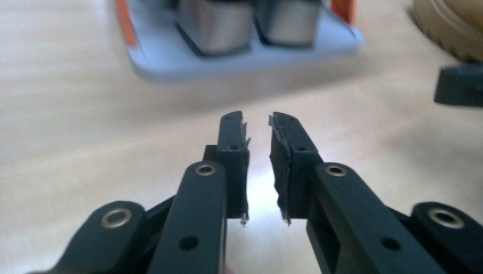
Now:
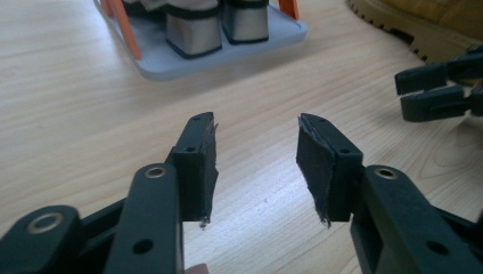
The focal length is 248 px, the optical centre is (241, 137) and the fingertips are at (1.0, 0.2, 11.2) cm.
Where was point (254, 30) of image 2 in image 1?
[297, 30]
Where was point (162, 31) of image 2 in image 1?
[172, 11]
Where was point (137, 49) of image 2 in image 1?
[131, 31]
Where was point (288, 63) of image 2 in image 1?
[334, 83]
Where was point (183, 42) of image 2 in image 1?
[199, 32]
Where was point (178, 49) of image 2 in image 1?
[190, 41]
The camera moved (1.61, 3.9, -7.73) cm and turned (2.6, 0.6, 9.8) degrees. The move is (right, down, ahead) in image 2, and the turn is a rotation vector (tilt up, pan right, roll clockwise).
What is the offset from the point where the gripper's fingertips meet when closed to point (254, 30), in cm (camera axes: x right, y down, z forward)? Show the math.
Match in image 1: (297, 30)
Lens distortion: small
With the camera's turn undone = (297, 30) rotated by (-2.6, -0.6, -9.8) degrees = (276, 36)
Disparity in x = 276 - 254 = 22 px
Pixels from centre = 276 - 241 = 35 px
Depth = (focal length × move right - pixels from centre × move ahead) / disparity = (248 × 1.61 - 35 × (-7.73)) / 22 = (399.28 - (-270.55)) / 22 = 669.83 / 22 = 30.4 cm
Right of the camera = (x - centre x) × depth / focal length = (254 - 241) × 30.4 / 248 = 1.6 cm
Down from the camera = (y - centre y) × depth / focal length = (30 - 137) × 30.4 / 248 = -13.1 cm
Offset = (right, down, depth) - fingertips = (1.6, -13.1, 30.4) - (1.0, 0.2, 11.2) = (0.6, -13.3, 19.2) cm
Between the fingers? no
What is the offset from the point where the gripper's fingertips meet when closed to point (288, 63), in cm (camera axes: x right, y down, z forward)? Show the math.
Match in image 1: (334, 83)
Lens distortion: small
With the camera's turn undone = (334, 83) rotated by (-2.6, -0.6, -9.8) degrees = (321, 80)
Disparity in x = 321 - 288 = 33 px
Pixels from centre = 321 - 241 = 80 px
Depth = (focal length × move right - pixels from centre × move ahead) / disparity = (248 × 1.61 - 80 × (-7.73)) / 33 = (399.28 - (-618.4)) / 33 = 1017.68 / 33 = 30.8 cm
Right of the camera = (x - centre x) × depth / focal length = (288 - 241) × 30.8 / 248 = 5.8 cm
Down from the camera = (y - centre y) × depth / focal length = (63 - 137) × 30.8 / 248 = -9.2 cm
Offset = (right, down, depth) - fingertips = (5.8, -9.2, 30.8) - (1.0, 0.2, 11.2) = (4.8, -9.4, 19.6) cm
Between the fingers? no
